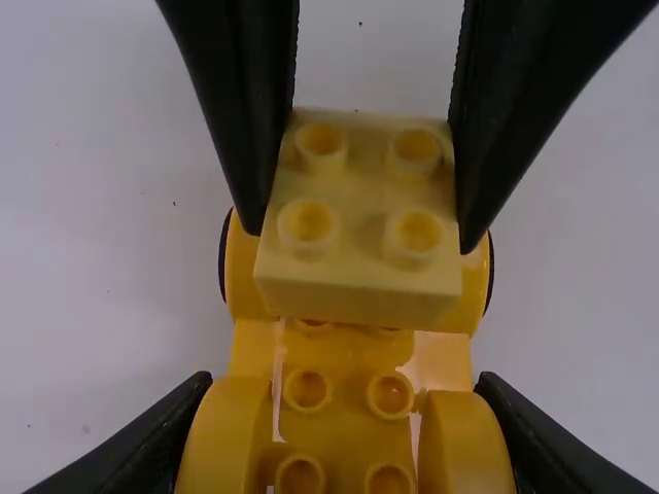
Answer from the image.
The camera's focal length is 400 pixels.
In this image, the depth of the yellow chassis at pixel column 347, row 427 is roughly 0.080 m.
